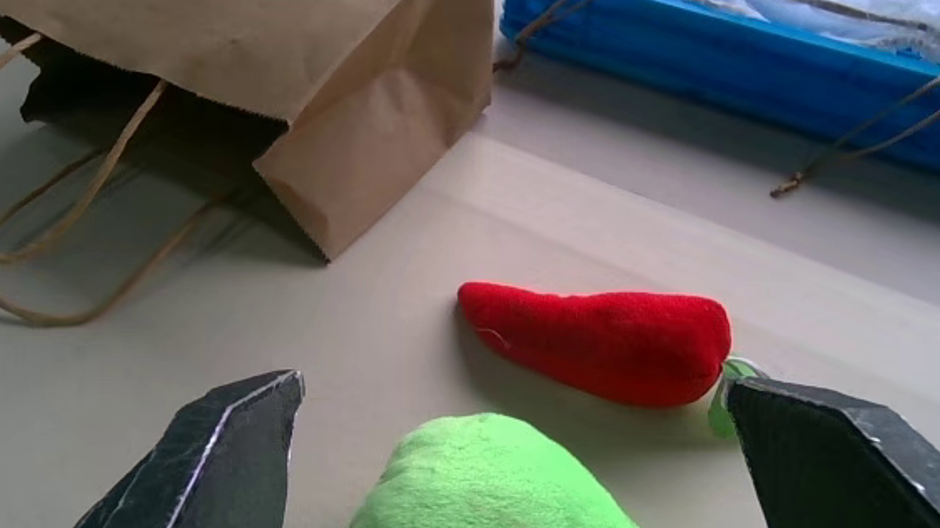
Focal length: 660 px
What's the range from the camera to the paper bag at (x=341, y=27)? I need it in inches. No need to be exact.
10 in
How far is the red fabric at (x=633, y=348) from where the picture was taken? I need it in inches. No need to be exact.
9 in
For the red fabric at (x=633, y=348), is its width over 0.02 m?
yes
